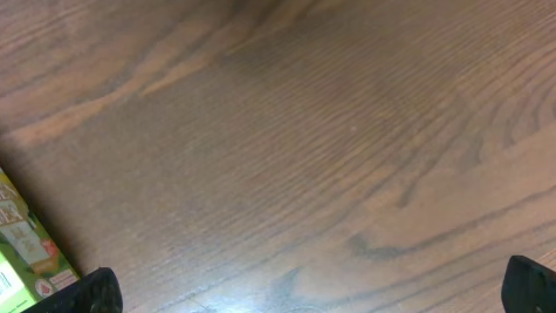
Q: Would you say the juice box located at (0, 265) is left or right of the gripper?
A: left
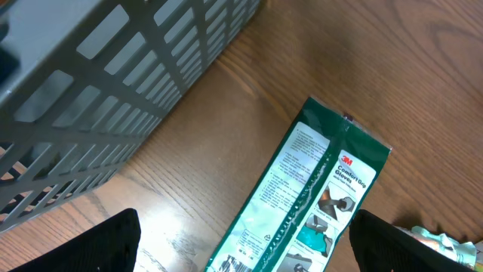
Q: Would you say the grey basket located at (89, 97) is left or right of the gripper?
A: left
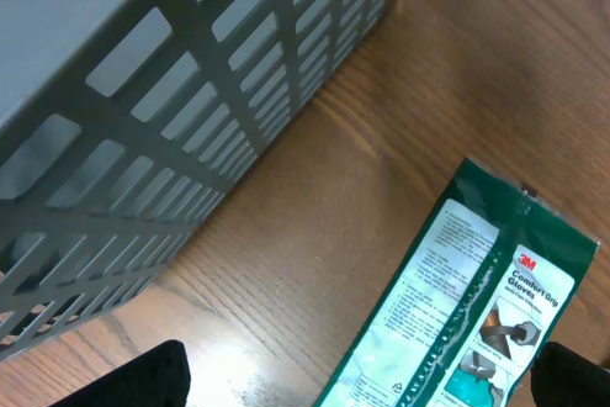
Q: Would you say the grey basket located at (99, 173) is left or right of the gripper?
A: left
